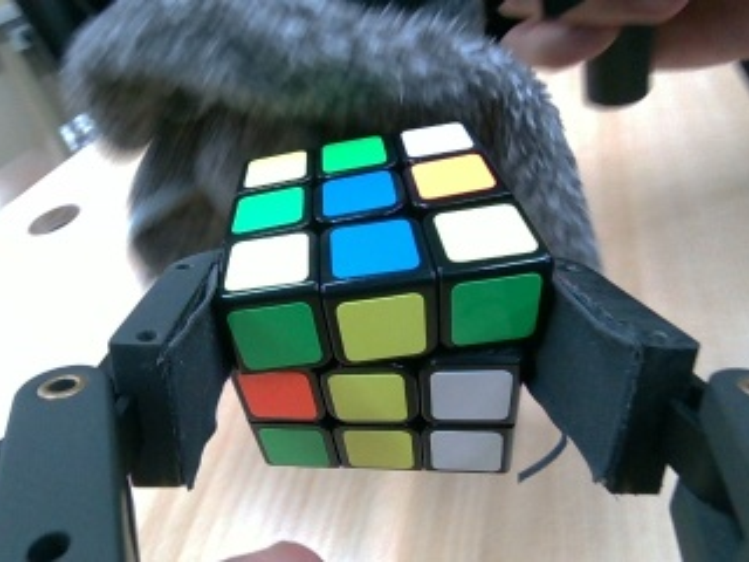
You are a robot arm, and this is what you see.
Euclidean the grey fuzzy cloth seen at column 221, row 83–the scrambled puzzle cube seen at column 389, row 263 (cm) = 8
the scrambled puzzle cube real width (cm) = 5
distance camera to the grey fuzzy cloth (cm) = 13
